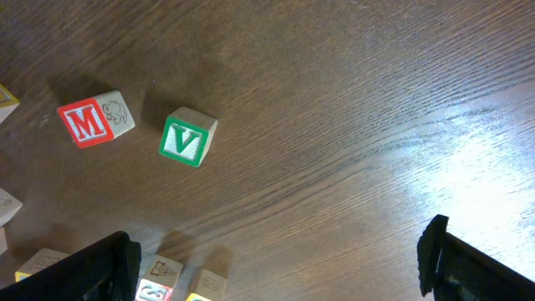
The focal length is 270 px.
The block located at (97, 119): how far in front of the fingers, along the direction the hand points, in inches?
3.9 in
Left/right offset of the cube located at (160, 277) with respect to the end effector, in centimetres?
left 9.7 cm
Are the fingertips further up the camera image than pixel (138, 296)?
yes
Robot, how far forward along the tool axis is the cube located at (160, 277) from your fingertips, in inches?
4.1 in
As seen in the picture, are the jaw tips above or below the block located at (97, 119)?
below
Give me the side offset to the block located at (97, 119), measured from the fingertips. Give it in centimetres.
left 11.3 cm
